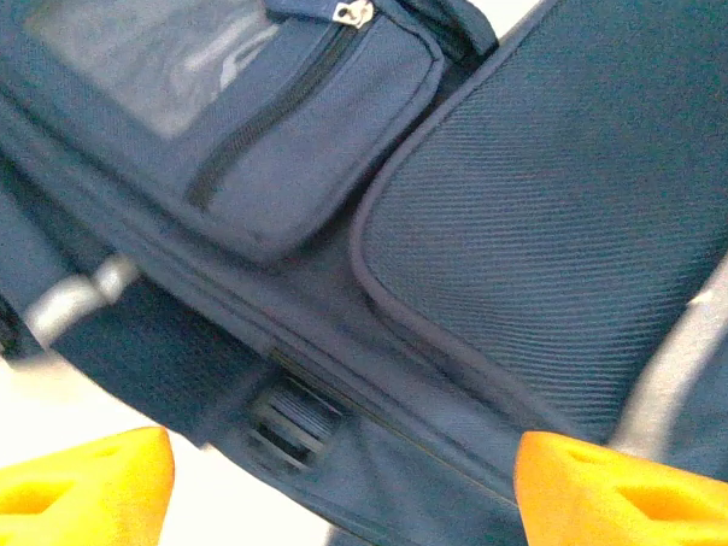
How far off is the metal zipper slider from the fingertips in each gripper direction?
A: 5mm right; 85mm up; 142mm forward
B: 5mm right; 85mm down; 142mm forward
A
